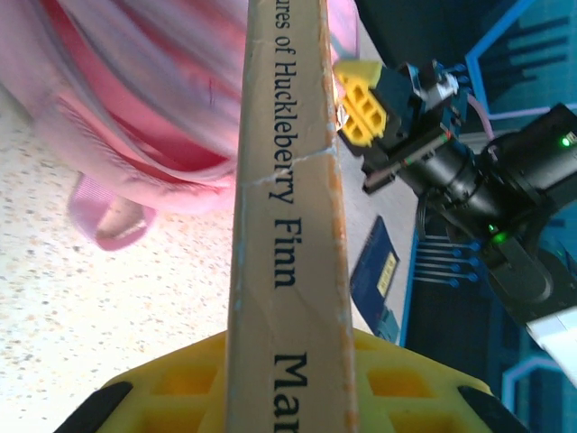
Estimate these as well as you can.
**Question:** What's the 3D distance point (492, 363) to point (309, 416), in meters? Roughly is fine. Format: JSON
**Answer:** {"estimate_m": 0.86}

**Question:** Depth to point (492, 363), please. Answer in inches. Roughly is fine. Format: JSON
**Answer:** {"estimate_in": 29}

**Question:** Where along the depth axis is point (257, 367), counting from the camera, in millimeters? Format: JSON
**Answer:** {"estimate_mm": 51}

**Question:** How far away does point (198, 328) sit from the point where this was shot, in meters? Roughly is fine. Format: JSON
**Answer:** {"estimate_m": 0.34}

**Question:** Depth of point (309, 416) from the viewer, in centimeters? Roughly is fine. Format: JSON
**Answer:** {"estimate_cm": 5}

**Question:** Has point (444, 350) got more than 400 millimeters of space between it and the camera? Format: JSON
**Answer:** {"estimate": true}

